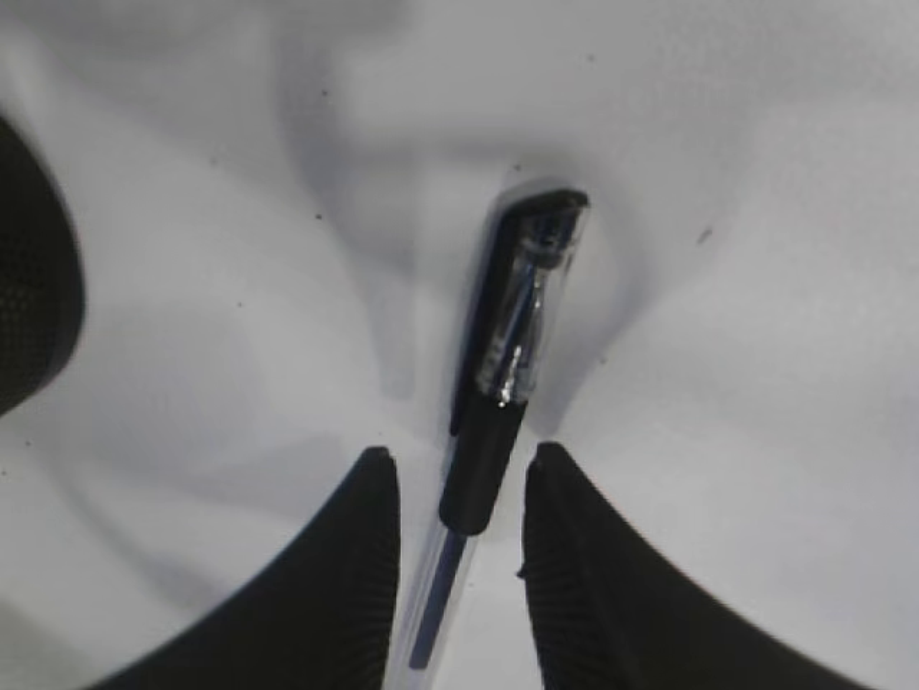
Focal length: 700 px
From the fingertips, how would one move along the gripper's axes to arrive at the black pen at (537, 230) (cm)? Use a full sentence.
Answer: My fingers reach the black pen once I move 1 centimetre to the right, 4 centimetres up and 1 centimetre forward.
